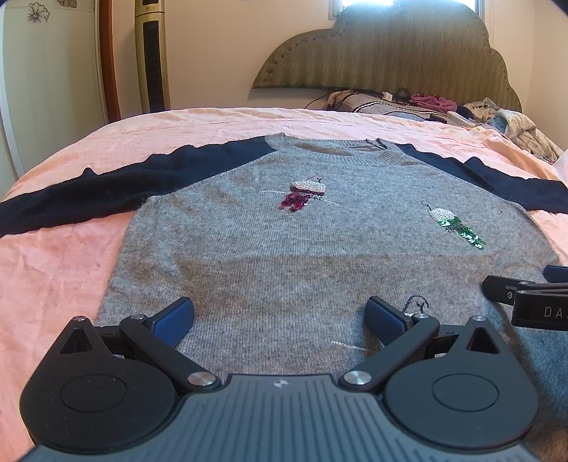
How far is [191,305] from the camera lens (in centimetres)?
13.0

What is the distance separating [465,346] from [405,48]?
5.006 feet

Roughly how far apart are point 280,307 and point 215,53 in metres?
1.265

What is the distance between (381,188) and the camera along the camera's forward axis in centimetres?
26.0

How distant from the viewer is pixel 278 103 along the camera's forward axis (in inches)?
46.98

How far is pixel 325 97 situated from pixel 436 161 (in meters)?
1.004

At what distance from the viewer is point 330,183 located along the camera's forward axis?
0.867 feet

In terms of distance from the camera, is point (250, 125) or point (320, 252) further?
point (250, 125)

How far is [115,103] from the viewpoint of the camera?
40.53 inches

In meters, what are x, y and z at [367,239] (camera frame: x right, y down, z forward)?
(0.065, 0.002, 0.190)

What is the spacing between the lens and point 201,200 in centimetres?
22.6

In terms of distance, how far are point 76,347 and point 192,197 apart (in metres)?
0.178

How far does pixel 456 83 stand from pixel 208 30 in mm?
1416

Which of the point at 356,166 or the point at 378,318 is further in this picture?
the point at 356,166

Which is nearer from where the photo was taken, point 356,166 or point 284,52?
point 356,166

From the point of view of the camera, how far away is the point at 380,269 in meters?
0.166

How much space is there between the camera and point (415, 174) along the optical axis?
0.298m

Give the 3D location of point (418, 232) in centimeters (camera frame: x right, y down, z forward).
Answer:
(11.5, -0.3, 19.8)

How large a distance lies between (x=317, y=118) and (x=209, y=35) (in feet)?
2.972

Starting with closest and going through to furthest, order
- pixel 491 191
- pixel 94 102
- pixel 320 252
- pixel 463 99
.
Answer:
1. pixel 320 252
2. pixel 491 191
3. pixel 94 102
4. pixel 463 99

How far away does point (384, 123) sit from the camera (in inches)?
20.69

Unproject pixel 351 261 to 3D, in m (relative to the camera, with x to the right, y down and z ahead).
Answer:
(0.048, 0.017, 0.171)

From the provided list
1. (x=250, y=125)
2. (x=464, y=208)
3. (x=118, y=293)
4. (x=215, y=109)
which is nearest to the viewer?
(x=118, y=293)
